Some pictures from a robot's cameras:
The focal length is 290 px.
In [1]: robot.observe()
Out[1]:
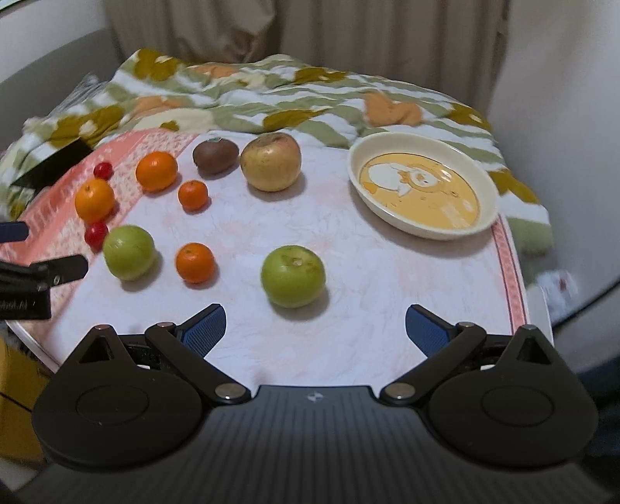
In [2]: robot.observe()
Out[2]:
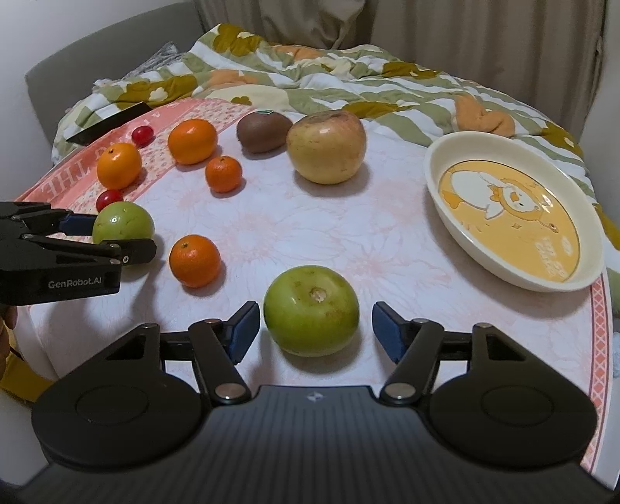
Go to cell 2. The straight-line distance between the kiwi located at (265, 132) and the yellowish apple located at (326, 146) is 9.4 cm.
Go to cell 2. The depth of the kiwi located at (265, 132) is 28.5 cm.
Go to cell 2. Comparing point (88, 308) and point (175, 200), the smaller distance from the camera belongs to point (88, 308).
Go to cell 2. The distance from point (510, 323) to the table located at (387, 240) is 11.5 cm.
